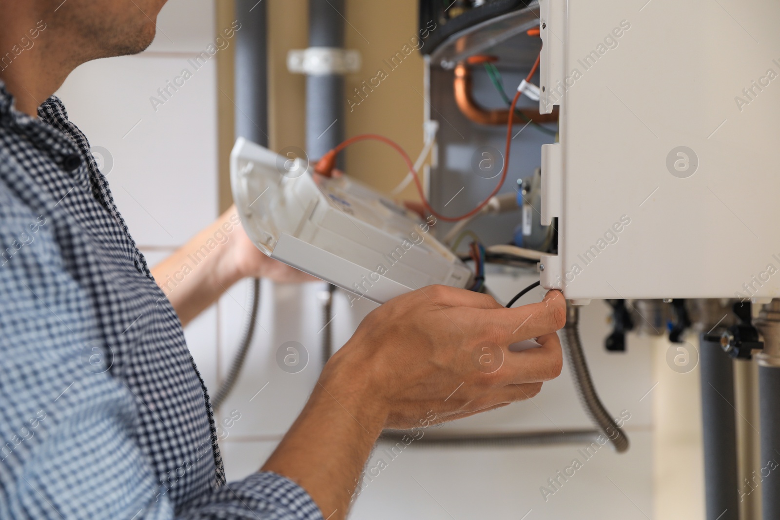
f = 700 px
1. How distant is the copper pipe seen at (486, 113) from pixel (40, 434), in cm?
48.3 centimetres
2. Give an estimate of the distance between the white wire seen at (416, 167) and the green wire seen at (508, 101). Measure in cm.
10.9 centimetres
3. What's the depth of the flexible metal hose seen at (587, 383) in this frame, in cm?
58.1 centimetres
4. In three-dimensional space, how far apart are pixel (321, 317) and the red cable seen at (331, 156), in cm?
15.8 centimetres
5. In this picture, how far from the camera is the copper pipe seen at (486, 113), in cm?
65.8 centimetres
